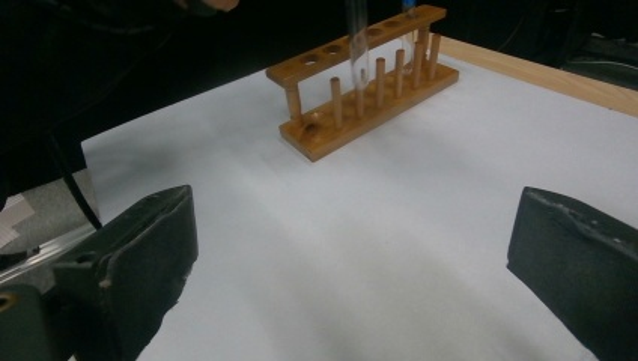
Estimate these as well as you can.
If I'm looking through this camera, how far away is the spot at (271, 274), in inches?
10.1 inches from the camera.
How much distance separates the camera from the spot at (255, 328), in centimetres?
Roughly 22.6 centimetres.
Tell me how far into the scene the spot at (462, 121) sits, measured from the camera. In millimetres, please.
Close to 370 millimetres.
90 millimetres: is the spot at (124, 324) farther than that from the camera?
No
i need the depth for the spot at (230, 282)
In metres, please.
The depth is 0.255 metres.
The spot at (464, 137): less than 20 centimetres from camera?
No
